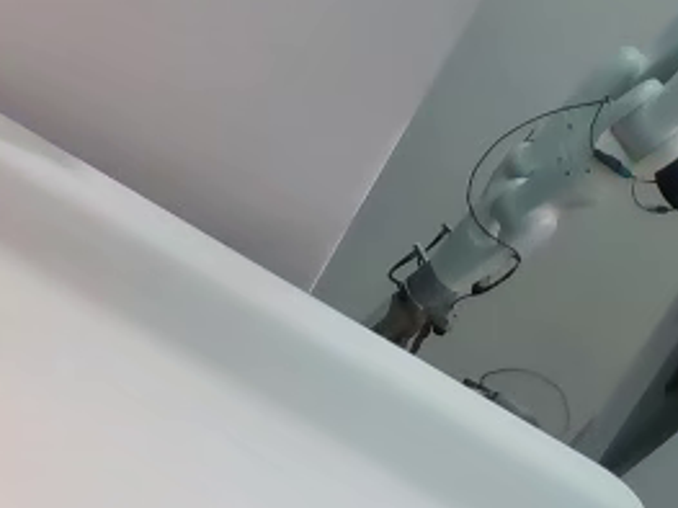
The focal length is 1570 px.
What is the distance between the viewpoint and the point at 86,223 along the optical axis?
2.402 feet

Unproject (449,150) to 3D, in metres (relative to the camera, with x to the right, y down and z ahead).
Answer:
(0.189, -0.176, 2.675)

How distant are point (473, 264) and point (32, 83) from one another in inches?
49.90

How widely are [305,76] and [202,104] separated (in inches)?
2.32

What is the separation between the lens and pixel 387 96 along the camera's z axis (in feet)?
2.789

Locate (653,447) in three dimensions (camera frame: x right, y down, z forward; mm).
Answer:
(432, 266, 2132)

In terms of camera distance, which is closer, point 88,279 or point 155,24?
point 88,279

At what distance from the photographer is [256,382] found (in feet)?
2.179

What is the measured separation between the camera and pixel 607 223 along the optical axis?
2.546 meters

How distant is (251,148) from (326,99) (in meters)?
0.050

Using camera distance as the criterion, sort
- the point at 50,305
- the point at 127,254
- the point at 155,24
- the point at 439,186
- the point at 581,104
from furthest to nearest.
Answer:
the point at 439,186
the point at 581,104
the point at 155,24
the point at 127,254
the point at 50,305

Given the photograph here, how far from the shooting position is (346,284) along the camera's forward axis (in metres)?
2.772

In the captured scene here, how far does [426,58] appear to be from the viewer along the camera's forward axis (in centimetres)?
84.2

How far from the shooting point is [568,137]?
200.6cm

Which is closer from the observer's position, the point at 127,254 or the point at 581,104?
the point at 127,254

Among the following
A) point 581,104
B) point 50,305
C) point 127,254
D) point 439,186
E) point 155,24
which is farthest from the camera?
point 439,186

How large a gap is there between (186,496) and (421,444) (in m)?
0.183

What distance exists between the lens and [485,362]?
8.626ft

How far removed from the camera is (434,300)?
2098 millimetres

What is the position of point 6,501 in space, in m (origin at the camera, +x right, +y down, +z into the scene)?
(-0.100, 0.075, 0.480)

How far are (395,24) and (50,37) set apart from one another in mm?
187

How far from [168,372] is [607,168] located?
138.2 centimetres
